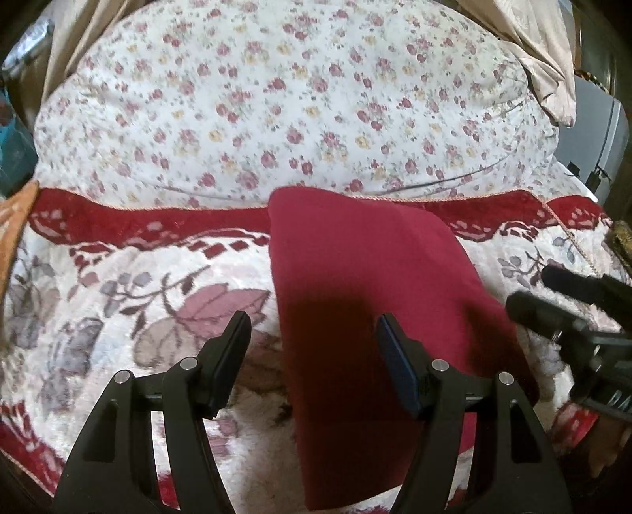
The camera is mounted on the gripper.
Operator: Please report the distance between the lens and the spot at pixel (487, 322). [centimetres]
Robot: about 13.8 centimetres
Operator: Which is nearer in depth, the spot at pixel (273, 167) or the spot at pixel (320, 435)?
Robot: the spot at pixel (320, 435)
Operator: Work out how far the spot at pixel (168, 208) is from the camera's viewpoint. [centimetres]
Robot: about 38.4 centimetres
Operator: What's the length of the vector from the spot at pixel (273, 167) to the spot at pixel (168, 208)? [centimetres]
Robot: about 20.9 centimetres
